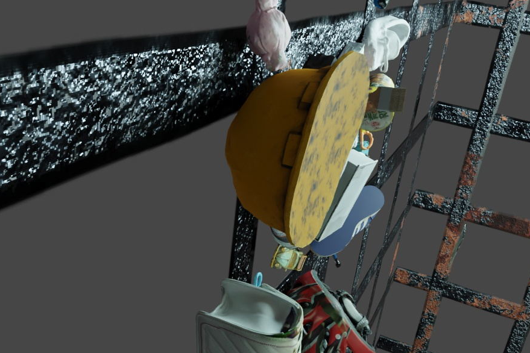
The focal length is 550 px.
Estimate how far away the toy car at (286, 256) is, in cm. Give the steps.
Opposite edges: (272, 255), (304, 263)
Real size across the line of sight ≈ 5.9 cm
Size in the image = √((304 - 272)² + (263 - 255)²) = 33 px
Depth = focal length × real size / size in the image = 550 × 5.9 / 33 = 98.3 cm
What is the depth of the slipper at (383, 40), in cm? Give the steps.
Opposite edges: (385, 16), (385, 72)
Real size across the line of sight ≈ 12.4 cm
Size in the image = 72 - 16 = 56 px
Depth = focal length × real size / size in the image = 550 × 12.4 / 56 = 121.8 cm
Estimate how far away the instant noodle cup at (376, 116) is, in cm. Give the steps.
Opposite edges: (384, 73), (373, 131)
Real size across the line of sight ≈ 12.9 cm
Size in the image = √((384 - 373)² + (131 - 73)²) = 59 px
Depth = focal length × real size / size in the image = 550 × 12.9 / 59 = 120.3 cm
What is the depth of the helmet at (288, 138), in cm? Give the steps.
Opposite edges: (358, 52), (289, 243)
Real size across the line of sight ≈ 25.1 cm
Size in the image = √((358 - 289)² + (243 - 52)²) = 203 px
Depth = focal length × real size / size in the image = 550 × 25.1 / 203 = 68.0 cm
